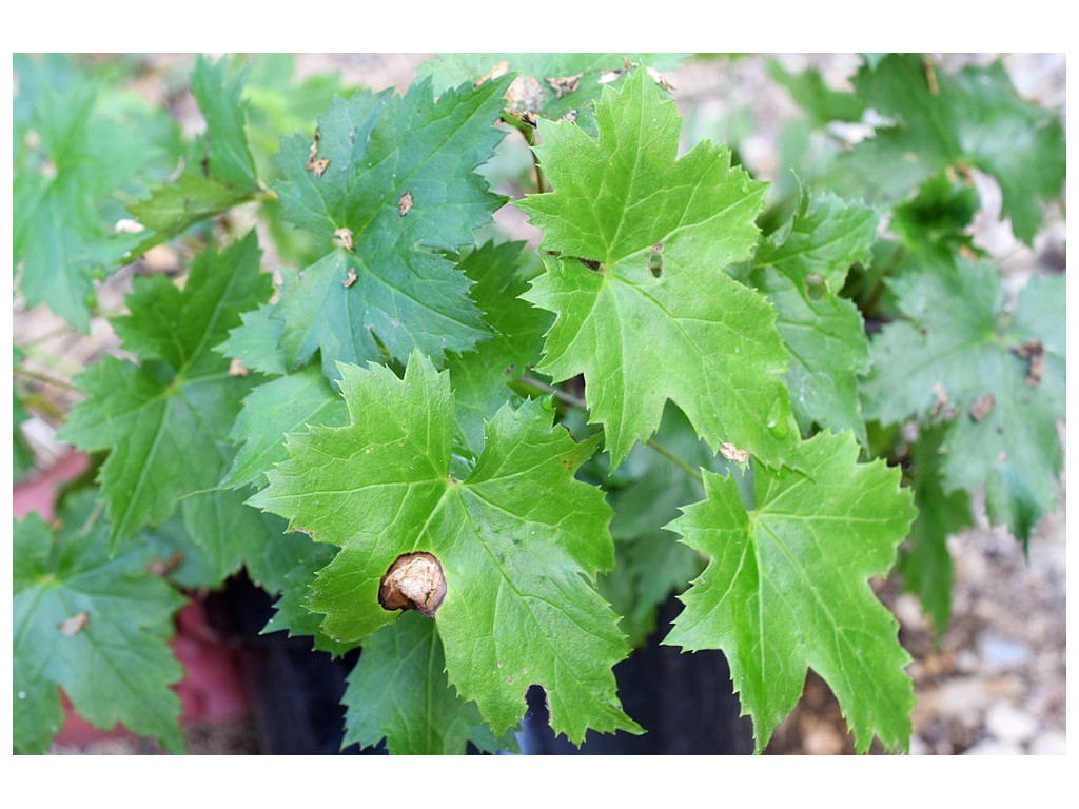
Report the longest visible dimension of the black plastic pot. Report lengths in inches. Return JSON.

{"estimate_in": 6.7}

